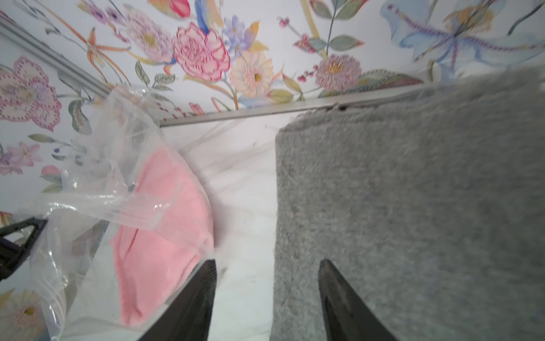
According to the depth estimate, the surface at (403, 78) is 14.4 inches from the camera.
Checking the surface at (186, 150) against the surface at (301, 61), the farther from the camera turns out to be the surface at (186, 150).
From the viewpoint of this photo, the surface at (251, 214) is 15.6 inches away.
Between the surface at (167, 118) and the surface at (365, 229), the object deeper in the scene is the surface at (167, 118).
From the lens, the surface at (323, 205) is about 7.5 inches away.
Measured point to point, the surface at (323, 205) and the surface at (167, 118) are 28.6 inches apart.
